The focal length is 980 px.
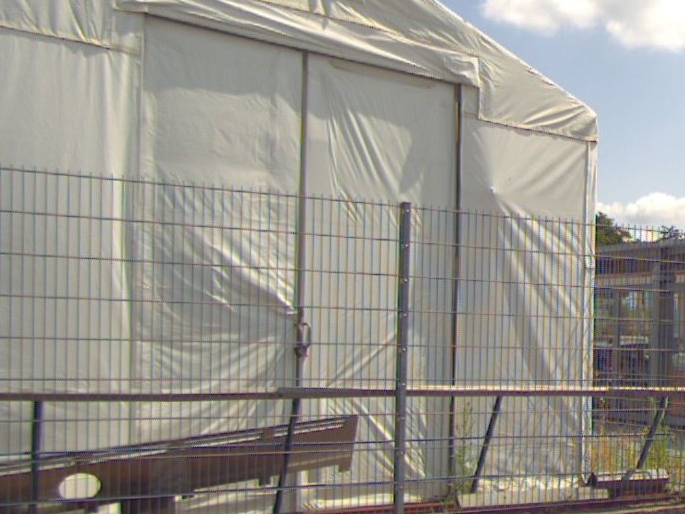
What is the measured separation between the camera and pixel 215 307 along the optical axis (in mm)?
6601

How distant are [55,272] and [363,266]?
6.41ft

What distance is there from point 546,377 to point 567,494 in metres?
1.41

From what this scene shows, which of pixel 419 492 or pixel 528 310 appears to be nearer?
pixel 419 492

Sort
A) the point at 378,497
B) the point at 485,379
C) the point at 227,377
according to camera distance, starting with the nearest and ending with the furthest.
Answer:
the point at 227,377, the point at 378,497, the point at 485,379

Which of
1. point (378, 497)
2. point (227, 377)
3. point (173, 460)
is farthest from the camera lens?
point (378, 497)

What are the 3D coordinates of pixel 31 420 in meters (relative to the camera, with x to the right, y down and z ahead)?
(-1.64, 0.87, 5.85)

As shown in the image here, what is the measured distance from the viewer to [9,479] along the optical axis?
5.67 meters

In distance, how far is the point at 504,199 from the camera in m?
7.53

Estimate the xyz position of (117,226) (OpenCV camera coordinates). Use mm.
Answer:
(-1277, -151, 6359)

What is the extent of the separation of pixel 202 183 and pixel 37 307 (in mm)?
1124

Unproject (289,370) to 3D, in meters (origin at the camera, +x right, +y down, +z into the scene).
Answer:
(-0.34, 0.73, 6.79)

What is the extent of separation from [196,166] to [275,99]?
2.29 feet

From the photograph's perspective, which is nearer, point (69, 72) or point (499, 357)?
point (69, 72)

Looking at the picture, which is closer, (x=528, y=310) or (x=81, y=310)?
(x=81, y=310)

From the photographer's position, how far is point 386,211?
7190mm

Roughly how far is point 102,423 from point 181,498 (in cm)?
67

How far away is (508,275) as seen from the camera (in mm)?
7538

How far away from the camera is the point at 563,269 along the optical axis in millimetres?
7843

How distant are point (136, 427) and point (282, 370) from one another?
3.19 ft

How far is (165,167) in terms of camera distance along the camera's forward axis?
257 inches

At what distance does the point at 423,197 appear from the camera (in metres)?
7.35

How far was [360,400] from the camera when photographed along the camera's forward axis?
7.03 meters
